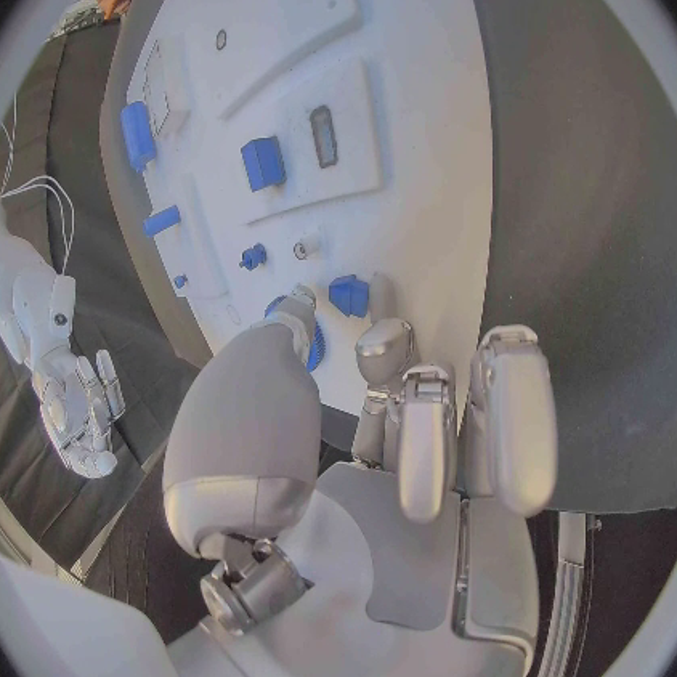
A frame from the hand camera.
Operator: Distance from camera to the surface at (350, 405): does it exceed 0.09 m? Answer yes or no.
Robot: Yes
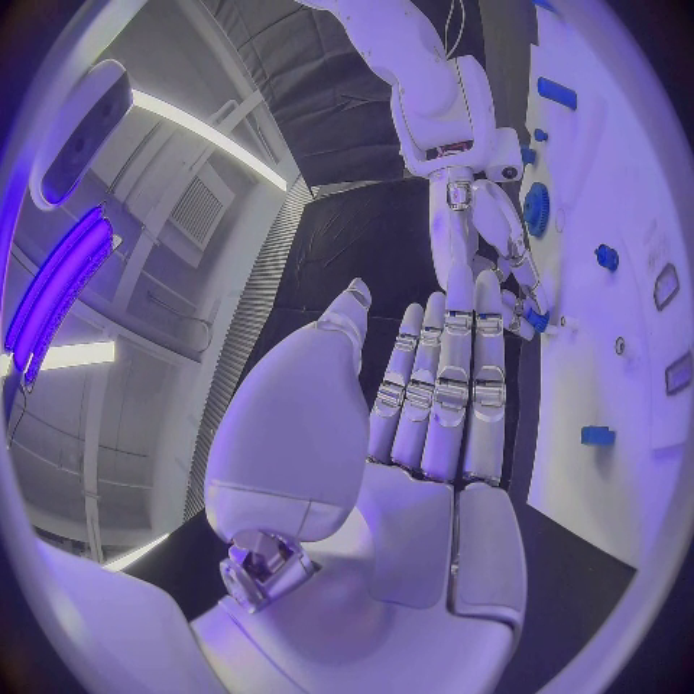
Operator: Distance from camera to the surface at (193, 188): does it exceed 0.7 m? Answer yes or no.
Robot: Yes
